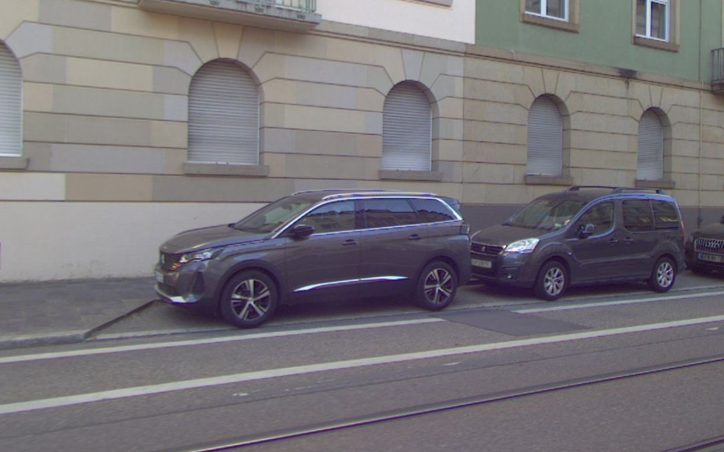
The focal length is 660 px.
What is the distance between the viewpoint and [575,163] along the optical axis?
16.1m

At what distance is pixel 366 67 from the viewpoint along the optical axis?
43.3ft

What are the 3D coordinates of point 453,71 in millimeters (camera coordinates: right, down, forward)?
(2025, -3261, 14223)

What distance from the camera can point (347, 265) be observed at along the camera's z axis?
8929 millimetres

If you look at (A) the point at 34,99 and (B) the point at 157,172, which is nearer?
(A) the point at 34,99

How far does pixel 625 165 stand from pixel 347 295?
406 inches

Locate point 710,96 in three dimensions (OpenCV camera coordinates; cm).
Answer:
(1015, -363, 1857)

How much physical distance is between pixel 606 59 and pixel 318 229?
11.2m

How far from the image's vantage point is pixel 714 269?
1425 centimetres

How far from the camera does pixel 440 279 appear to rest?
9.64 metres

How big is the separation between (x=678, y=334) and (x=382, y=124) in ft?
25.9

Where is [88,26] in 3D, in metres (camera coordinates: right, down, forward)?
(-4.44, -3.13, 10.78)

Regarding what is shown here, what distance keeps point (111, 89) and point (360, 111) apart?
15.3 feet

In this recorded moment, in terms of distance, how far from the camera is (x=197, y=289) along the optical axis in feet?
26.1

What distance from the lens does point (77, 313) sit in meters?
8.04

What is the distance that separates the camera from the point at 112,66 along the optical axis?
1096cm

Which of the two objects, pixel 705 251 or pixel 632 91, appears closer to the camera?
pixel 705 251

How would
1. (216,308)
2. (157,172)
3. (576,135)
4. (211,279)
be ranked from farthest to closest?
(576,135) → (157,172) → (216,308) → (211,279)

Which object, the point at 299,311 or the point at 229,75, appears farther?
the point at 229,75

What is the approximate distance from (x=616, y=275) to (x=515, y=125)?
15.9 feet

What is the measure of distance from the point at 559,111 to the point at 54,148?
37.0ft

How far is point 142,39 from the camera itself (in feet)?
36.7

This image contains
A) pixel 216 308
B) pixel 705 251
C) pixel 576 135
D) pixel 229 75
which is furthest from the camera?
pixel 576 135
